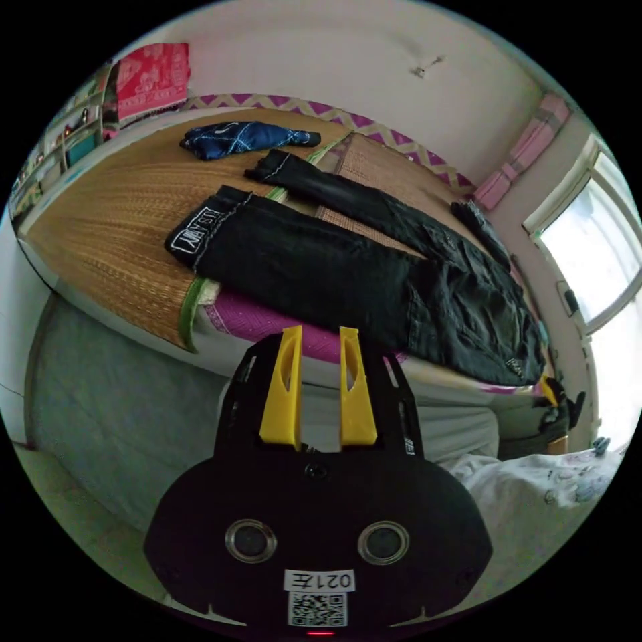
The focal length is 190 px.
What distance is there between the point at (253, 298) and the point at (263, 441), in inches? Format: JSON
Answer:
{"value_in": 7.7}
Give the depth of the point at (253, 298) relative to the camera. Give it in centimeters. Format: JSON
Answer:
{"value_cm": 22.8}
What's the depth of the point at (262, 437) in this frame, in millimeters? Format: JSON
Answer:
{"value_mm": 61}
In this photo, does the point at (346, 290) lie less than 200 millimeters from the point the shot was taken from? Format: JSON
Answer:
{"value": false}
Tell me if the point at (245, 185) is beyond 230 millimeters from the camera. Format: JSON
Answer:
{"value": true}
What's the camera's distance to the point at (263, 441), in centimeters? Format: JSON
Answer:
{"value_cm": 6.1}
